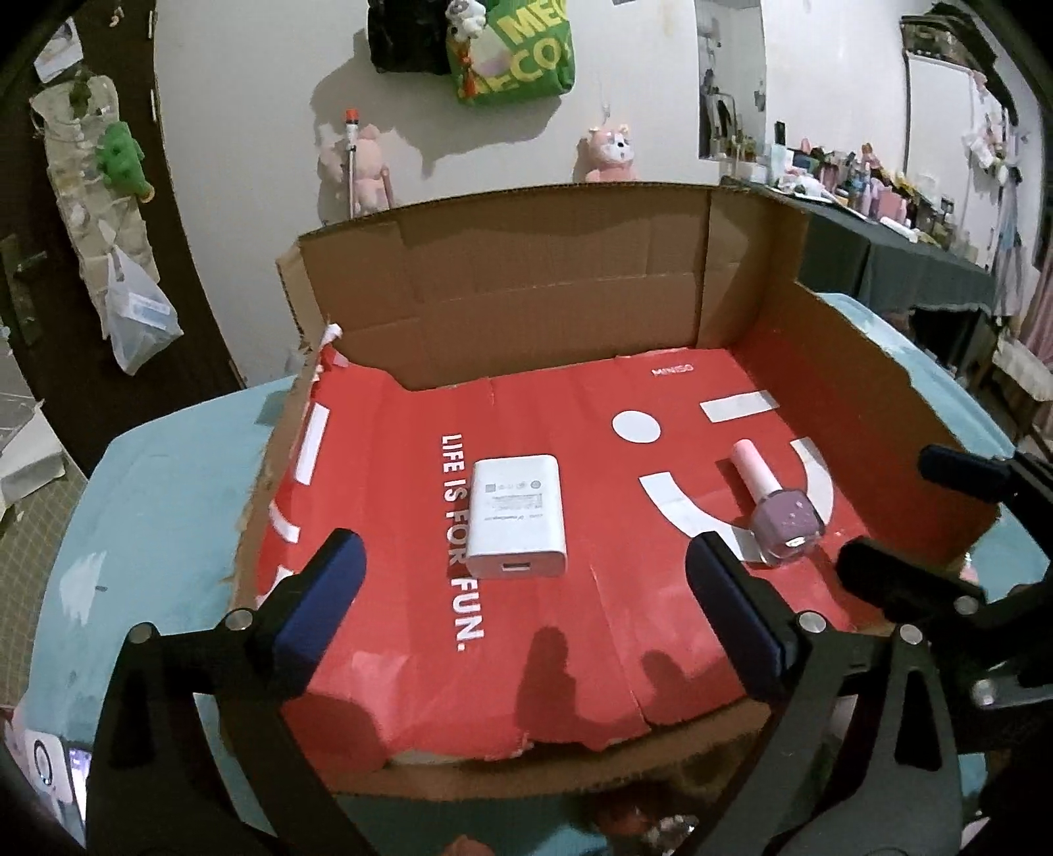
(1) What does the white charger block at (x=517, y=517) measure across?
Solution: about 4.4 centimetres
(2) Of the two, the open cardboard box at (x=560, y=297) and the purple nail polish bottle at (x=780, y=511), which one is farther back?
Solution: the open cardboard box
